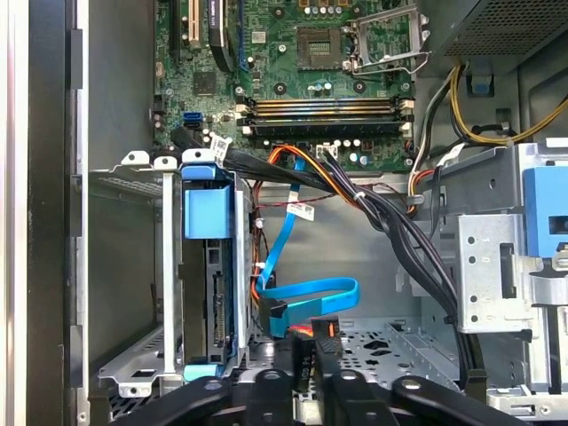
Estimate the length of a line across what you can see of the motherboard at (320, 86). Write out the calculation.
Real size ≈ 24.3 cm
Endpoints: (155, 86), (412, 86)
Size in the image = 412 − 155 = 257 px
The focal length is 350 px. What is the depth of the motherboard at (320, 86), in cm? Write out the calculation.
Distance = focal length × real size ÷ size in the image = 350 × 24.3 ÷ 257 = 33.1 cm
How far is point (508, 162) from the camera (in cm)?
19.2
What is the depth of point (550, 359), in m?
0.180
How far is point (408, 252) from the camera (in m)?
0.224
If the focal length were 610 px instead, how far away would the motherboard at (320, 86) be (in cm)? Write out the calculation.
Distance = focal length × real size ÷ size in the image = 610 × 24.3 ÷ 257 = 57.7 cm
